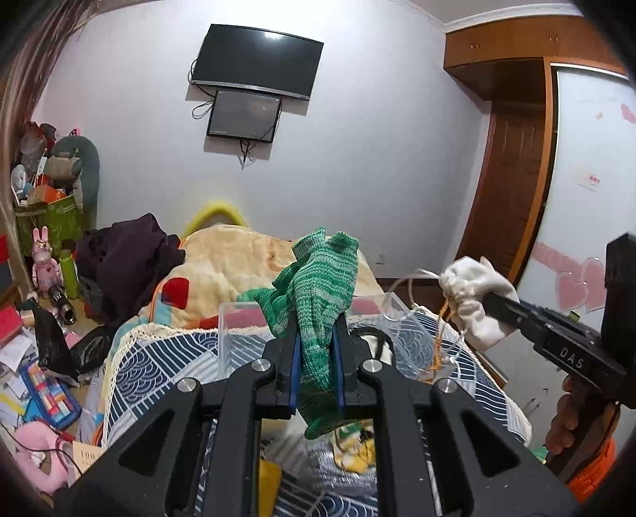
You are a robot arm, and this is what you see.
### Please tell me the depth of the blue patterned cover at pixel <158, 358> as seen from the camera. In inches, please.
~10 inches

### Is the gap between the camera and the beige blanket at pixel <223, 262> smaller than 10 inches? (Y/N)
N

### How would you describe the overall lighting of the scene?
Bright and fairly even indoor lighting.

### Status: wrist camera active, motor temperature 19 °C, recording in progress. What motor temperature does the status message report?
The status message reports a motor temperature of 19 °C.

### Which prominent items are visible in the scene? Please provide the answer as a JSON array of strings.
["wall-mounted screens", "green knitted cloth", "clear plastic box", "beige blanket", "dark garment", "pink rabbit figure", "blue patterned cover", "wooden door", "black gripper"]

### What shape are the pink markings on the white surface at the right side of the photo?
The larger pink markings on the white surface are heart-shaped.

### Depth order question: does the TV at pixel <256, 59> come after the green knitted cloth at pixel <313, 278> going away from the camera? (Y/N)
Y

